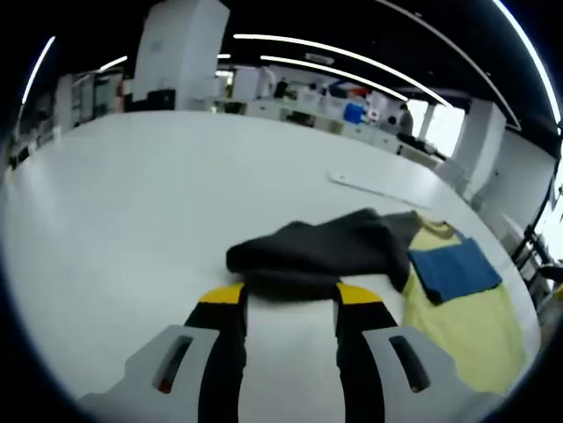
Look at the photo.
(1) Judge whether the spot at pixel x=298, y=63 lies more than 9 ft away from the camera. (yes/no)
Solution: Yes
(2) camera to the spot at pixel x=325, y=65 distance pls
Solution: Approx. 15.5 ft
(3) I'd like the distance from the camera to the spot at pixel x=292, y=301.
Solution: Approx. 0.5 ft
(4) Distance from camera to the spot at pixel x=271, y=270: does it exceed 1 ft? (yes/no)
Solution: No
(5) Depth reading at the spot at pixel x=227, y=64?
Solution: Approx. 14.9 ft
